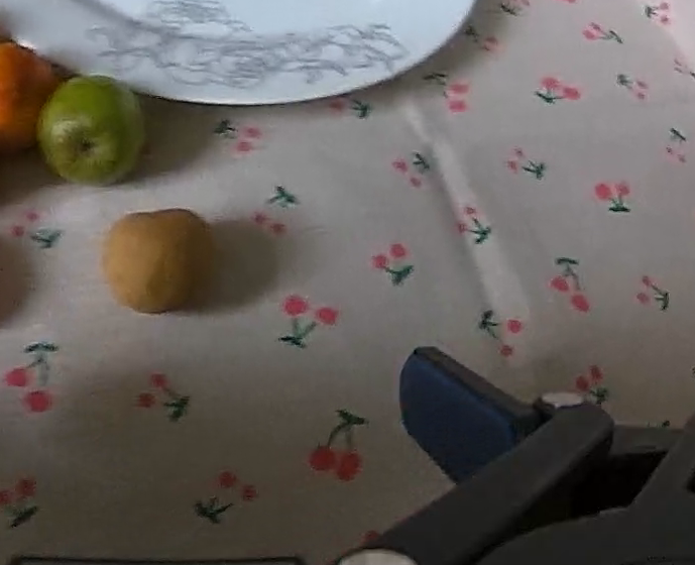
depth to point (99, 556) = 158 millimeters.
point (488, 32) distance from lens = 268 millimeters.
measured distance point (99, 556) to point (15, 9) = 168 millimeters.
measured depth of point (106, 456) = 169 millimeters.
